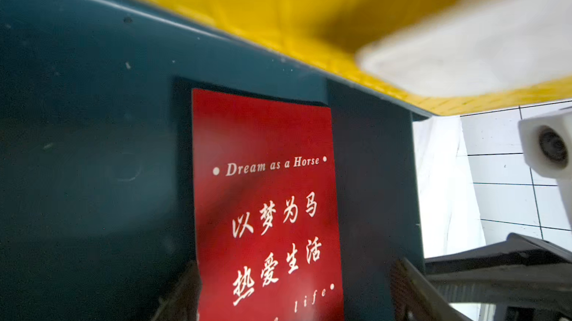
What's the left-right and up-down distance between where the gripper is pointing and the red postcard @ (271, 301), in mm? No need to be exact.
The sideways and vertical offset from the gripper's axis to the red postcard is 8 mm to the left and 32 mm down.

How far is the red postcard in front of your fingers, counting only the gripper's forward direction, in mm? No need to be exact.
The forward offset of the red postcard from the gripper's fingertips along the gripper's axis is 7 mm.

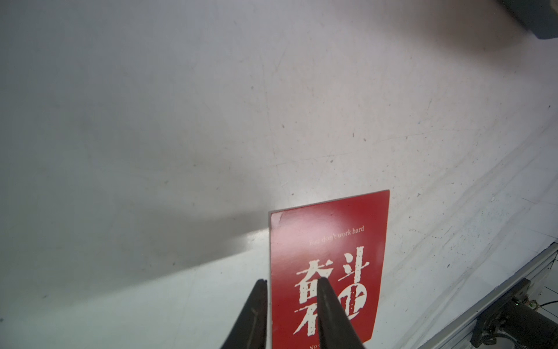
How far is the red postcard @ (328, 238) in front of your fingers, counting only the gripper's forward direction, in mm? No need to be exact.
The forward offset of the red postcard from the gripper's fingertips along the gripper's axis is 41 mm.

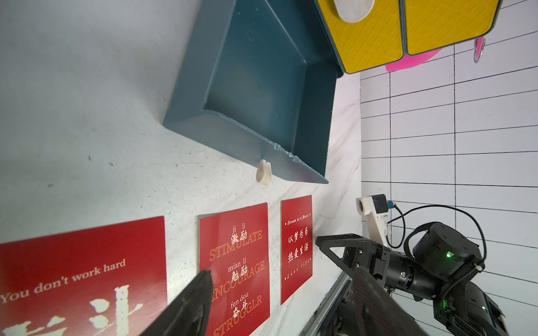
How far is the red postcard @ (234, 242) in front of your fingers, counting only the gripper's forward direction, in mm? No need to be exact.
The forward offset of the red postcard @ (234, 242) from the gripper's fingertips along the gripper's axis is 87 mm.

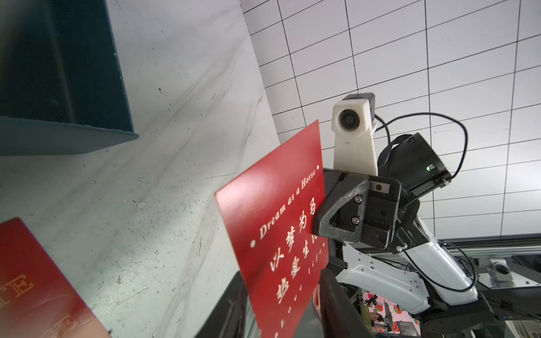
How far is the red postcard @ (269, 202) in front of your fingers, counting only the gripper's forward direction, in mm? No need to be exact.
The forward offset of the red postcard @ (269, 202) from the gripper's fingertips along the gripper's axis is 20 mm.

